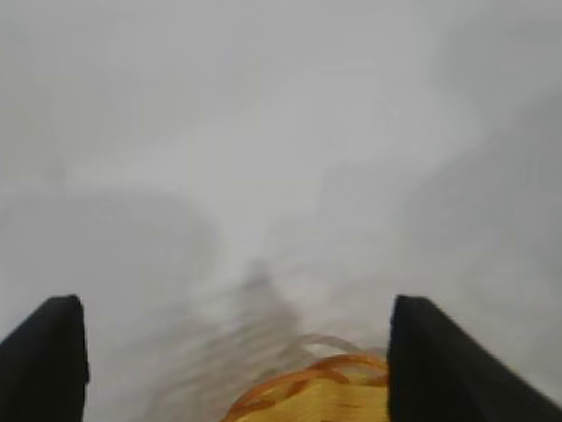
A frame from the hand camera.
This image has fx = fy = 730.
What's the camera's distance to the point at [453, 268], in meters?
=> Approximately 0.247m.
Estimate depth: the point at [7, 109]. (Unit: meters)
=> Approximately 0.248m.
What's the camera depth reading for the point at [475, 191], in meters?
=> Approximately 0.252m.
